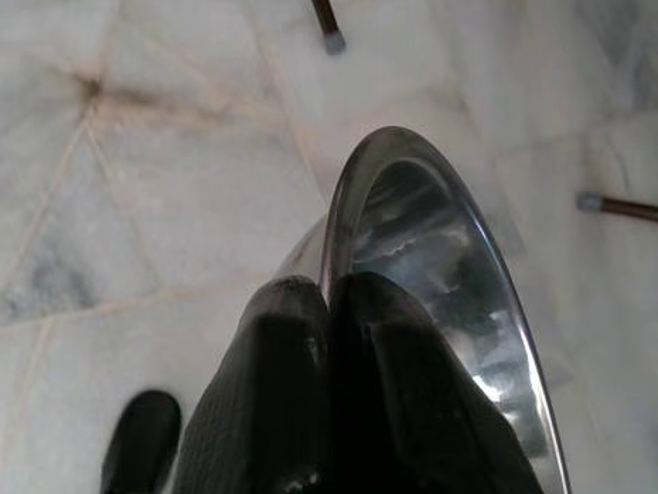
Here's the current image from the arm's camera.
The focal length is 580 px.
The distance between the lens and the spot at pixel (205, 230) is 68 cm.
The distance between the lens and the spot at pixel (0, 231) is 61 cm.
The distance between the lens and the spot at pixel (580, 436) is 82 cm.
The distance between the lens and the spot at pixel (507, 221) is 84 cm.
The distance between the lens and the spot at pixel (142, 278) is 65 cm.
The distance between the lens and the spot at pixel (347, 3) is 82 cm.
